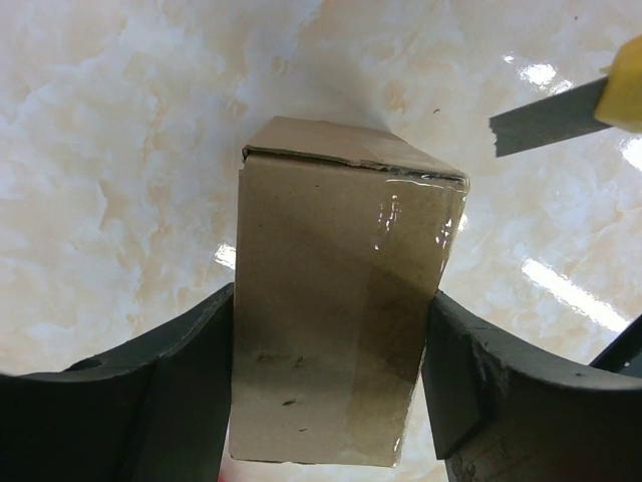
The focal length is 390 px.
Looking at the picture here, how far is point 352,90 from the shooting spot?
190 mm

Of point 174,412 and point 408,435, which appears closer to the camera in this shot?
point 174,412

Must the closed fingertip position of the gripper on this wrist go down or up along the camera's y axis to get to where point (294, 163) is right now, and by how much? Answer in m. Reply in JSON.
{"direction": "up", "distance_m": 0.039}

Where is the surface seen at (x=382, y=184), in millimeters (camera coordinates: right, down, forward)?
(15, -15, 104)

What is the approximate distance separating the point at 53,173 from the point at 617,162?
11.69 inches

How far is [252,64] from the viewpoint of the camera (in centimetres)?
18.4

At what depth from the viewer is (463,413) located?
0.300ft

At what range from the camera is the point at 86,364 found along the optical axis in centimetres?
7.7

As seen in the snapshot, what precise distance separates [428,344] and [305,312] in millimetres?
40

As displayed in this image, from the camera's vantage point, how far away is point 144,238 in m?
0.214

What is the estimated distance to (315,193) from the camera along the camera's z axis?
10.4 cm

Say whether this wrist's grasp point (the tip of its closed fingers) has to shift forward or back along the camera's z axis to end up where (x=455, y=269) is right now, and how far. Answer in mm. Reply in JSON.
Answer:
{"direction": "forward", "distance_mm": 80}

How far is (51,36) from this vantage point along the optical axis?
176mm

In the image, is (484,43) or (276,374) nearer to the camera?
(276,374)

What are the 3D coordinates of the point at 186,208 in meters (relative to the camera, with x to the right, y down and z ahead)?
(-0.075, -0.018, 0.209)

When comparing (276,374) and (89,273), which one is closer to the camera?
(276,374)

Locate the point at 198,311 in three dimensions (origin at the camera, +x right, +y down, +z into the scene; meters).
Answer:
(-0.036, 0.020, 0.111)

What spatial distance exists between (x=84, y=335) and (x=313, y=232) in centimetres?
20.0

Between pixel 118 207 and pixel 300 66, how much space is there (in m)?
0.119

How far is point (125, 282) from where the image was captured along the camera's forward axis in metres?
0.223

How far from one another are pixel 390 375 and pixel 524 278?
0.146 metres

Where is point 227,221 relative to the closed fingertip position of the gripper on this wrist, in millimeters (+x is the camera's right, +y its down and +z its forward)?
(-54, -30, 63)

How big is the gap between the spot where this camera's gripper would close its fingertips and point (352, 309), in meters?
0.033

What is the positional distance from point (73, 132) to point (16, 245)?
0.075 m

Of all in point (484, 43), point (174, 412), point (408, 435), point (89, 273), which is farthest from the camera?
point (408, 435)

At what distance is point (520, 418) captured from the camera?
0.064 metres

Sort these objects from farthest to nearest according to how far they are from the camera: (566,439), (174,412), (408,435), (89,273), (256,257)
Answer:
(408,435) > (89,273) > (256,257) > (174,412) > (566,439)
